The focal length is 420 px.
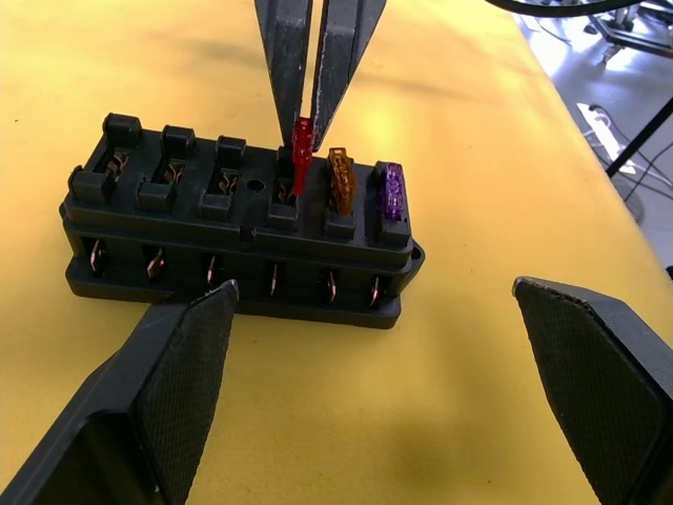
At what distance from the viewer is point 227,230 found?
10.4cm

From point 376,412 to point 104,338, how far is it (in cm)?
7.3

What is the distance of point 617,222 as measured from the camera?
0.177m

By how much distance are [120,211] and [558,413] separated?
108 mm

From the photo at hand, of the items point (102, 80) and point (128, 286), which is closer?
point (128, 286)

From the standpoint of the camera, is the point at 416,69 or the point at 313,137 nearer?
the point at 313,137

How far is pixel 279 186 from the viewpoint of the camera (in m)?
0.118

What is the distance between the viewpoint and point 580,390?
0.075 meters

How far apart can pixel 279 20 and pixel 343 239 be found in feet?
0.185

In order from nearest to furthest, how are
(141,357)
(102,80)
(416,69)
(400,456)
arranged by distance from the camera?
(141,357), (400,456), (102,80), (416,69)

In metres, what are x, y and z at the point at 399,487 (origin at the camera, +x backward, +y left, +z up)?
(-0.095, -0.014, -0.054)

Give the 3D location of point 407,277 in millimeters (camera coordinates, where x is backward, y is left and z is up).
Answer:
(-116, -19, -7)

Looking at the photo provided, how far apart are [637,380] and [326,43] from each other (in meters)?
0.095

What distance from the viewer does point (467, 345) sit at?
12.2cm

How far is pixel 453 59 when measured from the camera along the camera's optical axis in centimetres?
25.3

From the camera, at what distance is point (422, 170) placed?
0.173 metres

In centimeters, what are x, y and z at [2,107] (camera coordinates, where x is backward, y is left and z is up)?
(-15.4, 12.7, 5.5)

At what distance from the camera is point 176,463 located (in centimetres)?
6.8

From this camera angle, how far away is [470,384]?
11.4 centimetres

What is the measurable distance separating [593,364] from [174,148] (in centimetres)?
11.2

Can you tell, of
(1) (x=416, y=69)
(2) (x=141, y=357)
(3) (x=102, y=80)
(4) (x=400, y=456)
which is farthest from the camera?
(1) (x=416, y=69)

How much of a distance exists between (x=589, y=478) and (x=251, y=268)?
86 mm

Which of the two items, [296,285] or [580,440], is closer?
[580,440]
